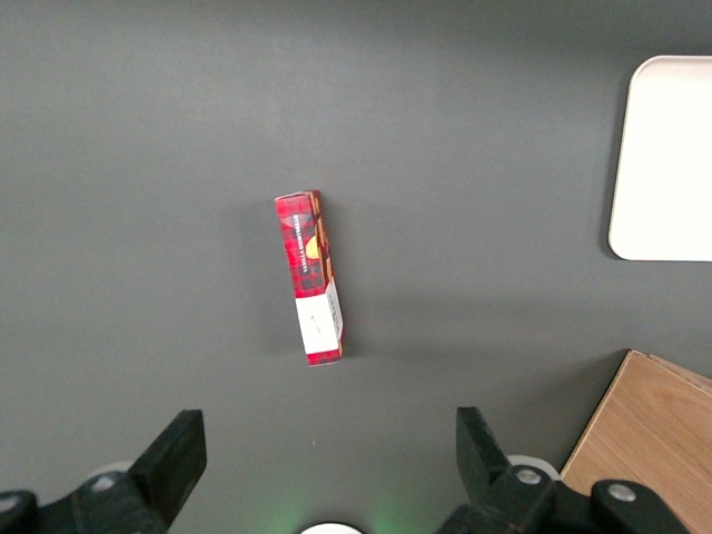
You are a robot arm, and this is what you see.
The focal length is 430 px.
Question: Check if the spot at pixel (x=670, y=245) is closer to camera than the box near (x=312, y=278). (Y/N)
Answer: N

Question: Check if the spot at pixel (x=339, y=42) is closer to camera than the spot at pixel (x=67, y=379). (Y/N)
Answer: Y

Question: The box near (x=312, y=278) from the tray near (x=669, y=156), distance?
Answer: 51 cm

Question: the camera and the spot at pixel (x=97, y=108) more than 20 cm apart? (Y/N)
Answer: Y

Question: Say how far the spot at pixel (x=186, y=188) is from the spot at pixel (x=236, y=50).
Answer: 19 cm

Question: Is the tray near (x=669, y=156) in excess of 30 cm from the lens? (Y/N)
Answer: Y

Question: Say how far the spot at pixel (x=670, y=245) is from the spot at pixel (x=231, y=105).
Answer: 64 cm

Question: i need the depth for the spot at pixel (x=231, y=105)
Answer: 57 cm

